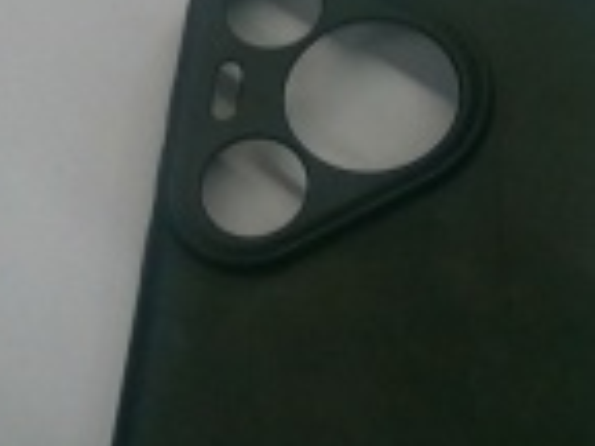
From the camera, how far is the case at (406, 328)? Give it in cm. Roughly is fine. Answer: roughly 14 cm
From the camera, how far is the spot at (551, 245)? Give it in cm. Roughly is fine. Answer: roughly 14 cm
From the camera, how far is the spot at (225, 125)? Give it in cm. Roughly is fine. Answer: roughly 15 cm
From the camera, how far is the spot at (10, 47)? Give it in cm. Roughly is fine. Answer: roughly 18 cm
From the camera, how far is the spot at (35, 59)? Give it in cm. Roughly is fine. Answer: roughly 18 cm
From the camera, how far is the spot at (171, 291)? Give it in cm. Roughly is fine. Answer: roughly 14 cm
